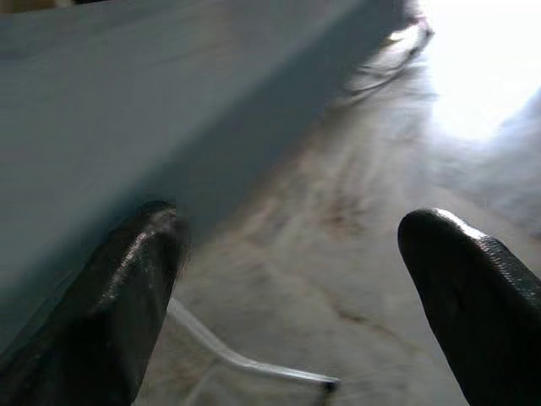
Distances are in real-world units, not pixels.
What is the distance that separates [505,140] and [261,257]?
815 millimetres

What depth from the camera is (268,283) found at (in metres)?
0.91

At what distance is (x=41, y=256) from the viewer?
78 millimetres

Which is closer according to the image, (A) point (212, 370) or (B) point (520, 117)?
(A) point (212, 370)

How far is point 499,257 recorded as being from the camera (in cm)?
6.7

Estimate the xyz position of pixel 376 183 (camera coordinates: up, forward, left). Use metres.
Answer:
(0.065, 1.040, -0.319)

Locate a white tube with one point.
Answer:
[253,363]

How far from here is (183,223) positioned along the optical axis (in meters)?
0.09

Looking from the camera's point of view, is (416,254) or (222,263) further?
(222,263)

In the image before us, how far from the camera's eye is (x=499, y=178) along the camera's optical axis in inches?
36.48

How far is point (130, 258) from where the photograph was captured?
0.224 ft

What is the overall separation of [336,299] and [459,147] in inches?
24.62

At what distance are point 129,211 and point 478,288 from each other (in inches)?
3.37

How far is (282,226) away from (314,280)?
0.21 m

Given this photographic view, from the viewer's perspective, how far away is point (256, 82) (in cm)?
13.5

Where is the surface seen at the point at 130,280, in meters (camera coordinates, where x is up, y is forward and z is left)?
(-0.015, 0.066, 0.028)

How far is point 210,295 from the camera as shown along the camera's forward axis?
3.049ft

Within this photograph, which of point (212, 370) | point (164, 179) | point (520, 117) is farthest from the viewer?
point (520, 117)
